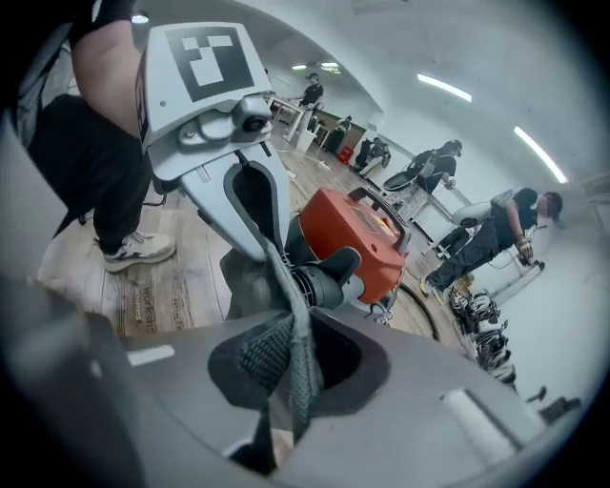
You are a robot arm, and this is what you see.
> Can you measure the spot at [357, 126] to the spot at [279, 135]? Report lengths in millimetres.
3208 mm.
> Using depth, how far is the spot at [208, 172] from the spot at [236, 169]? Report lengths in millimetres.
25 mm.
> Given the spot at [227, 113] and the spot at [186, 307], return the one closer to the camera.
The spot at [227, 113].
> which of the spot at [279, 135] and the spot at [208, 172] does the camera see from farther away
The spot at [279, 135].
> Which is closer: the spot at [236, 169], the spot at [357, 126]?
The spot at [236, 169].
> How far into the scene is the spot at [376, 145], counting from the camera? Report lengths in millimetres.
3704 mm.
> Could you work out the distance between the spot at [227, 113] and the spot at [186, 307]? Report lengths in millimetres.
484 mm.
